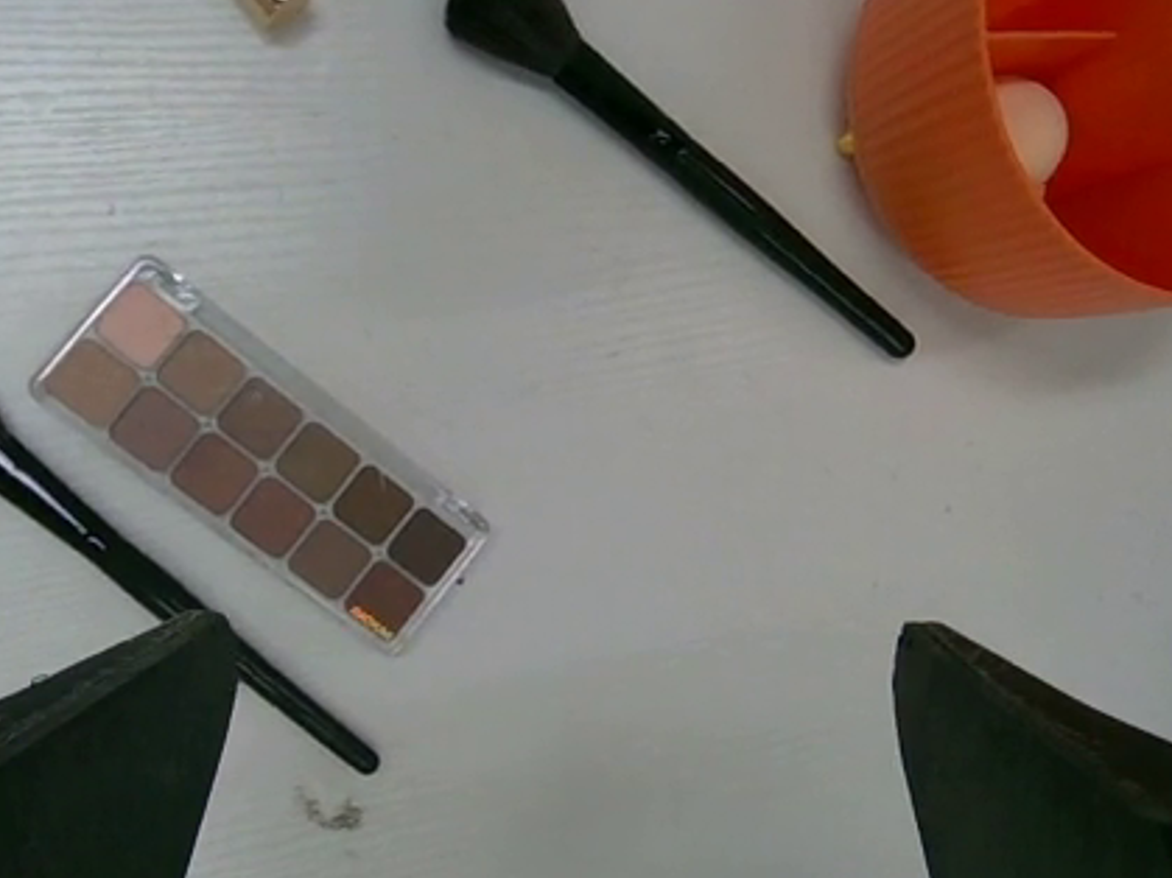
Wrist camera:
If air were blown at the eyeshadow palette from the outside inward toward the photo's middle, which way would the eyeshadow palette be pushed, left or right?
Right

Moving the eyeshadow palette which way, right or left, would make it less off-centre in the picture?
Right

